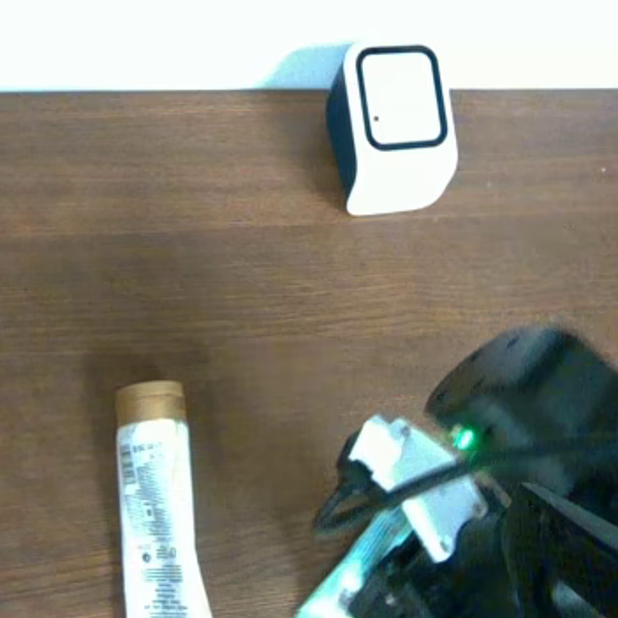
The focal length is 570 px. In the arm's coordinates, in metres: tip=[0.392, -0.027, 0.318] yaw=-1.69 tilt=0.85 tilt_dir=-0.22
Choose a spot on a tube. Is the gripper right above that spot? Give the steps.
Tube: at (164, 590)
Where the gripper would land: (173, 540)
Offset right in the image: about -0.005 m
Offset up in the image: about -0.029 m
Image right, in the arm's axes = (cos(yaw), sin(yaw)) = (cos(-1.69), sin(-1.69)) = (-0.119, -0.993)
Image up, in the arm's axes = (-sin(yaw), cos(yaw)) = (0.993, -0.119)
Move = offset right * image right + offset up * image up = -0.005 * (-0.119, -0.993) + (-0.029) * (0.993, -0.119) = (-0.028, 0.008) m
Goal = tip + move = (0.392, -0.027) + (-0.028, 0.008) = (0.364, -0.019) m
Distance to move = sqrt((-0.028)^2 + 0.008^2) = 0.029 m
Lined up (within 0.02 m)? 0.029 >= 0.02, so no
